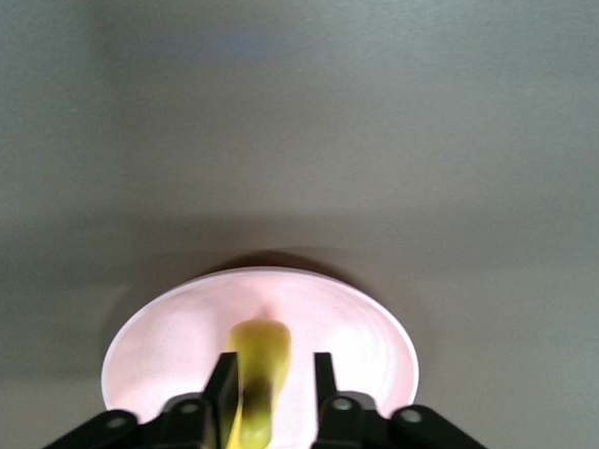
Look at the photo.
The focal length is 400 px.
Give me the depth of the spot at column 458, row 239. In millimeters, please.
233 millimeters
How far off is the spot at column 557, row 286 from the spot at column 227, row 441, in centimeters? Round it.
23 centimeters
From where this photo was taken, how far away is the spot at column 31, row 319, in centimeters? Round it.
24 centimeters
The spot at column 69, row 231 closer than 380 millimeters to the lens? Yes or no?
Yes
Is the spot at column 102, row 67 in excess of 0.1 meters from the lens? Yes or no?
Yes
